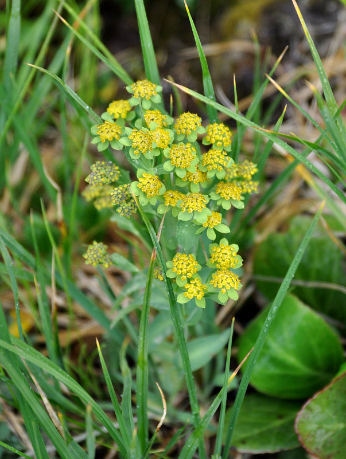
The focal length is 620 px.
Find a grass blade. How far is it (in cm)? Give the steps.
Location: (143, 363)
Edges: (141, 450), (153, 252)
Apparent size = √((153 - 141)² + (450 - 252)²) = 198 px
Actual size ≈ 8.2 cm
Distance = focal length × actual size / apparent size = 620 × 8.2 / 198 = 25.7 cm
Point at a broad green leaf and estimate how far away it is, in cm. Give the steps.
Location: (265, 425)
Edges: (233, 435), (299, 408)
Apparent size = √((299 - 233)² + (435 - 408)²) = 71 px
Actual size ≈ 3.8 cm
Distance = focal length × actual size / apparent size = 620 × 3.8 / 71 = 33.2 cm
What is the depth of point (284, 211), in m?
0.420
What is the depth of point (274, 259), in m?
0.373
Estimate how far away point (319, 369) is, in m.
0.340
